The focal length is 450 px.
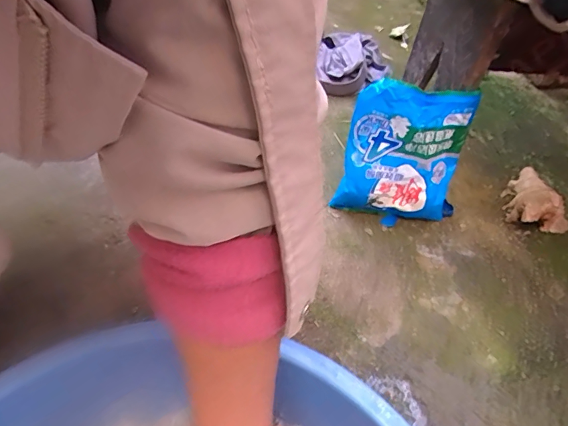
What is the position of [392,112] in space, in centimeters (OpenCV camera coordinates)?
(12.4, -11.4, 51.5)

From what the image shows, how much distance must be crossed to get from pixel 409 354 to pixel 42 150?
413mm

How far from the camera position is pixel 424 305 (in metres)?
0.536

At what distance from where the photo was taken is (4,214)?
0.567 metres

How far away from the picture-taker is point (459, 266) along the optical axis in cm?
57.2

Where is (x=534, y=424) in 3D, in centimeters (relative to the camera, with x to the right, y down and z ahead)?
(24.4, 20.7, 43.9)

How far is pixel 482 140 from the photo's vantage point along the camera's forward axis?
733 millimetres

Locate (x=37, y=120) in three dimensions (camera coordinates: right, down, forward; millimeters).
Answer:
(-108, -40, 197)

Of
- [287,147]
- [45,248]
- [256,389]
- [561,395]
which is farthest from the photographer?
[45,248]

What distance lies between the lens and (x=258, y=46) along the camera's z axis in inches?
6.28

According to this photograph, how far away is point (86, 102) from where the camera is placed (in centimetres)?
17.3

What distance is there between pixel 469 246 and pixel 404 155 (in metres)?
0.160

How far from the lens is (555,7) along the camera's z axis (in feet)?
1.241

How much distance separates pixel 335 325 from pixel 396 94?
0.875ft

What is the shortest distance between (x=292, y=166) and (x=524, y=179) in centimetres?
54.8

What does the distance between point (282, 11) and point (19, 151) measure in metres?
0.150

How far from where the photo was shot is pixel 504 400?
45.7 cm

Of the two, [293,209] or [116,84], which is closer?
[116,84]

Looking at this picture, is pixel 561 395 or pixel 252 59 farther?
pixel 561 395

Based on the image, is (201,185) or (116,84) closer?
(116,84)

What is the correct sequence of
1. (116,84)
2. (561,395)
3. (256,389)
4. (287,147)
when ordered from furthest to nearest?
(561,395) → (256,389) → (287,147) → (116,84)

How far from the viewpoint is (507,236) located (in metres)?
0.606

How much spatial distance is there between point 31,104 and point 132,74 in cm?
6.0
